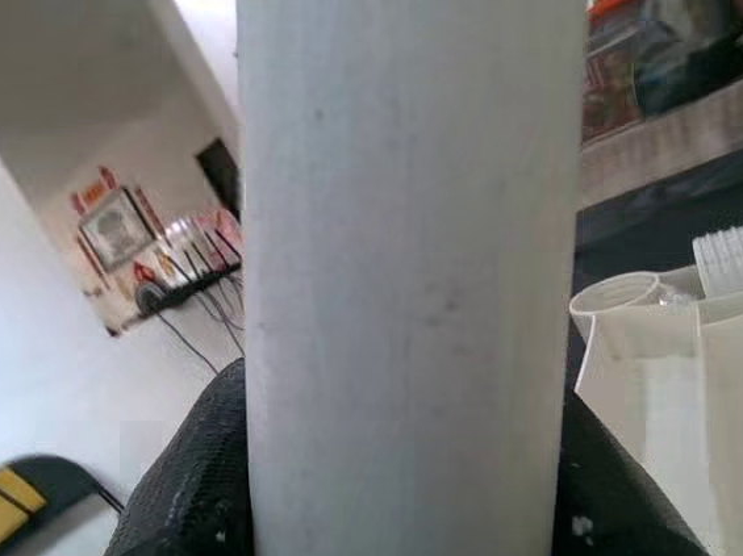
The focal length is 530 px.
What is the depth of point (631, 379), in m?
0.351
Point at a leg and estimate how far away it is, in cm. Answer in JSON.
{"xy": [409, 317], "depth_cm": 5.3}
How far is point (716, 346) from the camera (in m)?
0.300
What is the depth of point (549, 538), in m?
0.061
